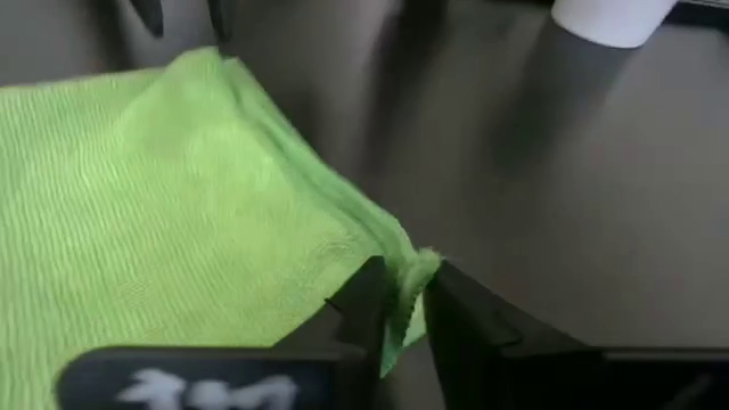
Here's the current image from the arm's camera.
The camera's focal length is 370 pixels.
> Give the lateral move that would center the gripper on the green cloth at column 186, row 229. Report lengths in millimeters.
left 89mm
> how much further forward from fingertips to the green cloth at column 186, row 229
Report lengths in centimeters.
approx. 5.0cm
